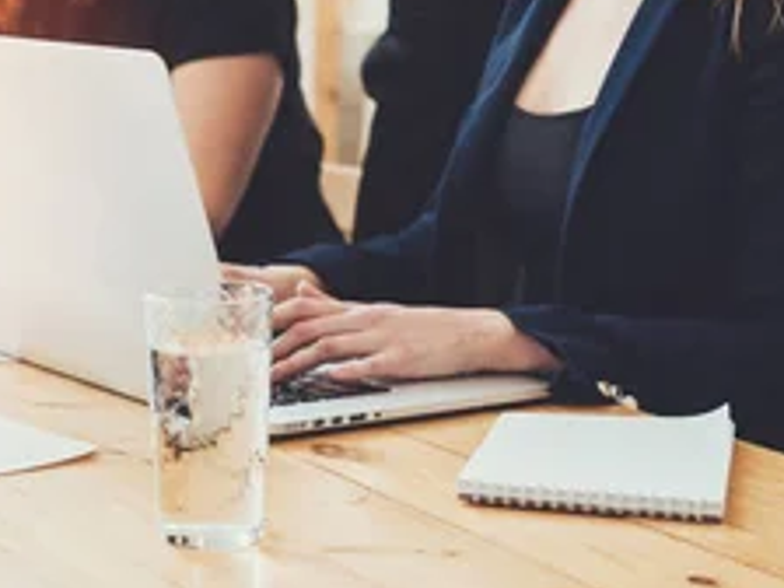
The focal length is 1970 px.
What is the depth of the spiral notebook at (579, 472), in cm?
102.7
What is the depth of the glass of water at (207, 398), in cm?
92.3
